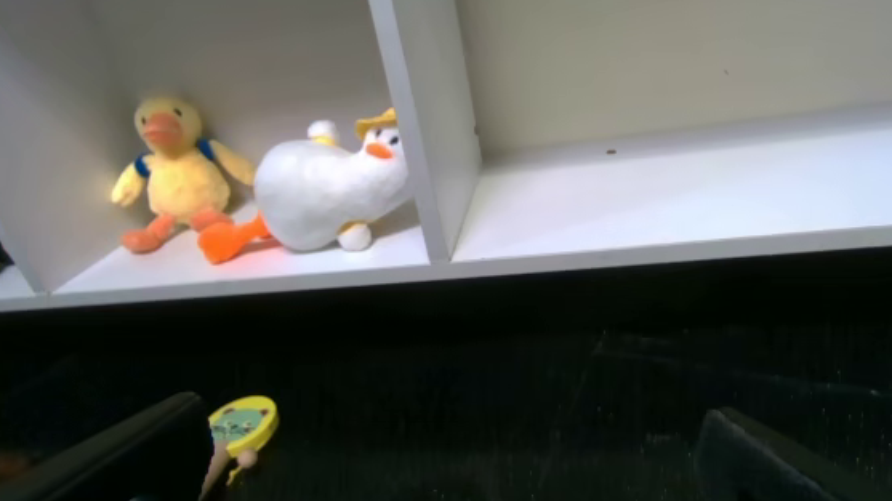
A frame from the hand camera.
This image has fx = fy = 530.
Query: Would the white goose plush located at [329, 188] be too far away for the gripper fingertips to reach if they can move at most 50cm in a straight line?
Result: Nope
Query: is the white goose plush located at [329, 188] left or right of the yellow duck plush located at [186, 188] in this picture?
Result: Right
Query: i'm wondering: would 80cm forward leave the fingertips short of the yellow duck plush located at [186, 188]?
Result: Nope
